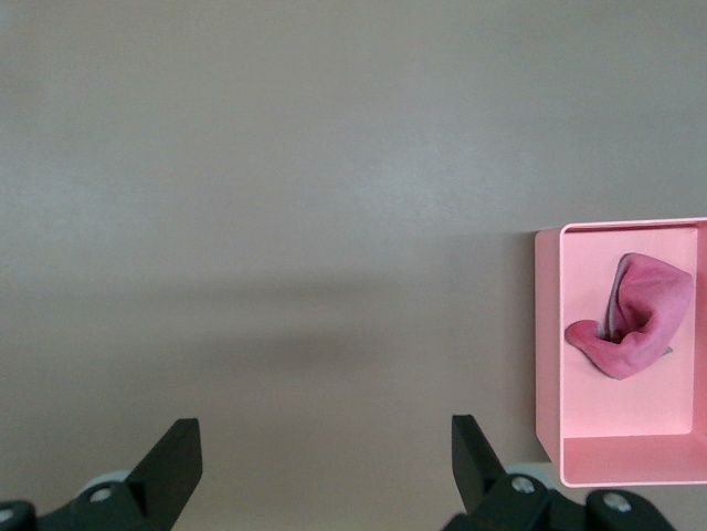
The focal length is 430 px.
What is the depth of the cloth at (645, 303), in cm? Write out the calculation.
True span ~ 16.0 cm
Edge pixels: (598, 366), (674, 267)
Span in the image = sqrt((674 - 598)**2 + (366 - 267)**2) = 125 px
Distance from the camera = focal length * true span / span in the image = 430 * 16.0 / 125 = 55.0 cm
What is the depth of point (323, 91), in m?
0.58
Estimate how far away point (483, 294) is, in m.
0.60
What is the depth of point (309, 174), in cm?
59.0
